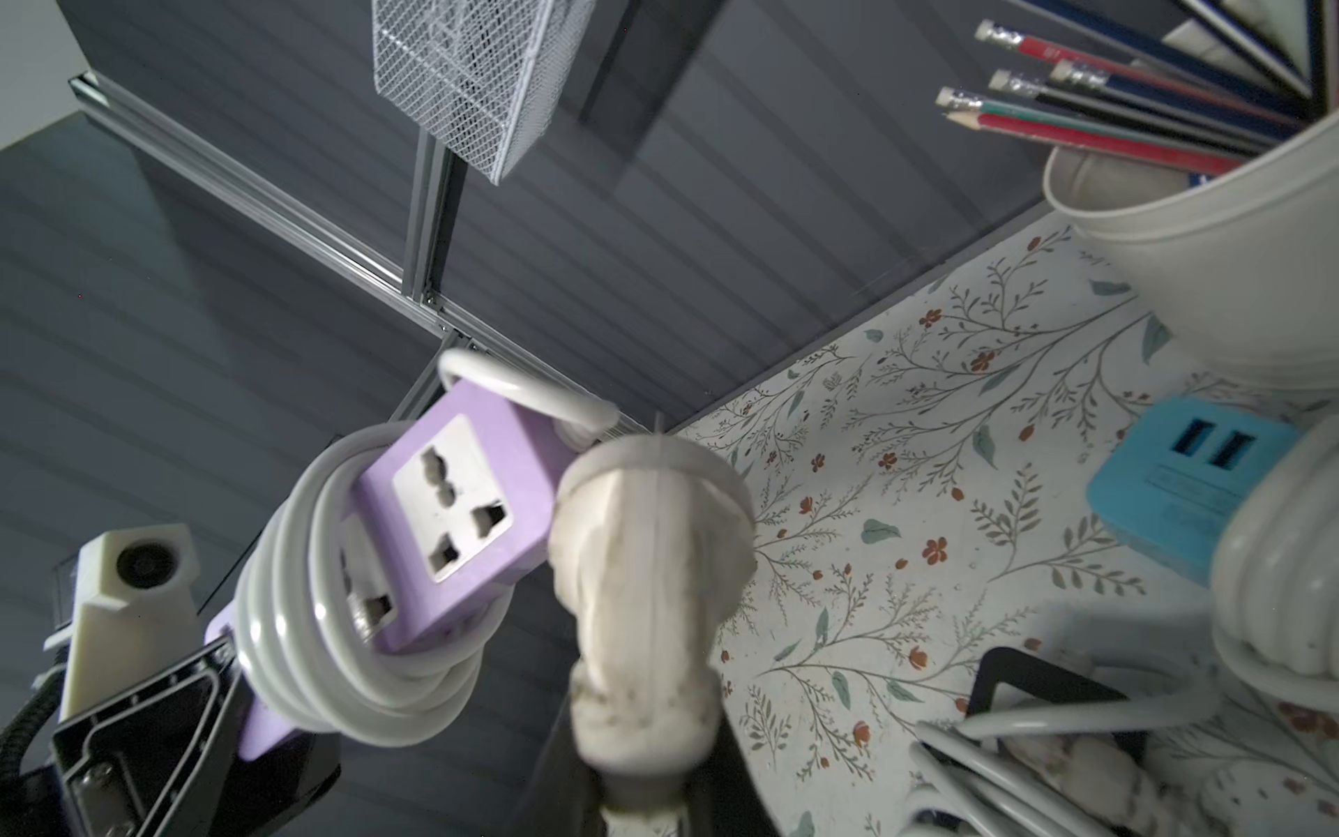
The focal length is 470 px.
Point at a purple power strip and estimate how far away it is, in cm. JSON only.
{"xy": [527, 455], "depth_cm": 12.0}
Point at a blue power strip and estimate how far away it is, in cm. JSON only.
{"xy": [1169, 489], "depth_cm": 15.8}
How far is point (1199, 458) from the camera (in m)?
0.156
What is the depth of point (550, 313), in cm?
70.4
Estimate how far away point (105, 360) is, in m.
0.571
